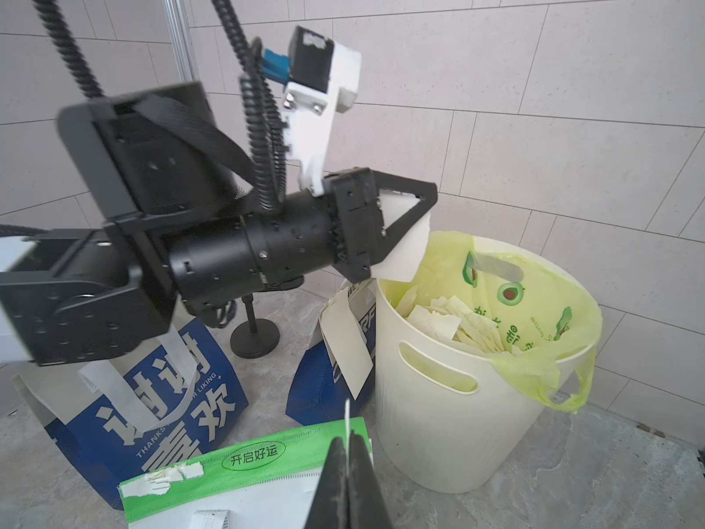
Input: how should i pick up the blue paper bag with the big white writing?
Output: lift it by its white handles so the paper doesn't tear.
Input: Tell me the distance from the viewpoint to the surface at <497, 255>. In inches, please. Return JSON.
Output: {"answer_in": 18.5}
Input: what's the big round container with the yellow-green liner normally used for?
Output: holding trash
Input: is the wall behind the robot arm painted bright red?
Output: no, it's covered in pale grey tiles.
